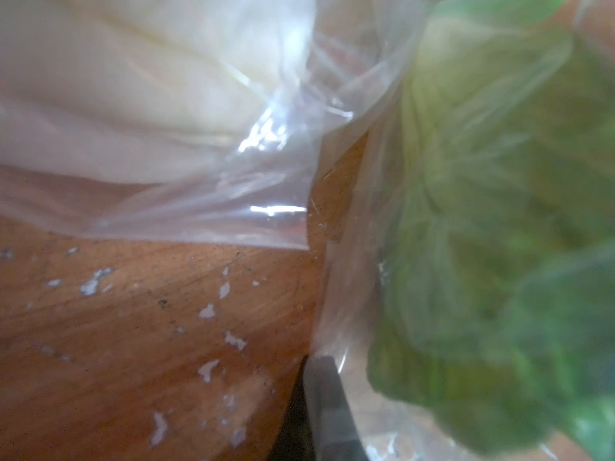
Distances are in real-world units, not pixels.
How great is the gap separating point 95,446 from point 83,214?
0.193 ft

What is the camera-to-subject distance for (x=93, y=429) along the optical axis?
73 mm

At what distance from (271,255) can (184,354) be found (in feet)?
0.131

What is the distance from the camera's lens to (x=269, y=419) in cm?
9.0

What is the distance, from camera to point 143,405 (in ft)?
0.256

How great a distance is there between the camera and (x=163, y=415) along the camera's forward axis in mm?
79

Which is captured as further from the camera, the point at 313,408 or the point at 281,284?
the point at 281,284

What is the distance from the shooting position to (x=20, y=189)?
7.4 centimetres

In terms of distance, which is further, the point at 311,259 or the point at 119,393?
the point at 311,259

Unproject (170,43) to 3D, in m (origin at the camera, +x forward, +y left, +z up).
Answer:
(0.068, 0.036, 0.046)

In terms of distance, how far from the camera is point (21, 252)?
73 millimetres

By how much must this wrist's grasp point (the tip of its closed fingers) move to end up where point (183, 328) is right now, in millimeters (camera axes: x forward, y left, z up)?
(-12, 44, 19)

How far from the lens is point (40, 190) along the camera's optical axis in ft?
0.248

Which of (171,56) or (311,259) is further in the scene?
(311,259)

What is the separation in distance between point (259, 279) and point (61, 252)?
2.21 inches

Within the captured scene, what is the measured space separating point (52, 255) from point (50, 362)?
0.026 m

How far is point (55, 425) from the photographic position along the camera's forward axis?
71 millimetres

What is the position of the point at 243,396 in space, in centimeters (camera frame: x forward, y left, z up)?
(8.8, 2.1, -5.1)

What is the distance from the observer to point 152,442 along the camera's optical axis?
0.254ft

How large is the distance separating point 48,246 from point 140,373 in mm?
42

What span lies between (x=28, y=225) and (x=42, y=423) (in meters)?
0.048

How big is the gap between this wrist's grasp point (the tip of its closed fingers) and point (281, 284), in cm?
3.2

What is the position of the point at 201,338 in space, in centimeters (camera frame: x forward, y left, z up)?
(8.6, 3.4, -3.2)
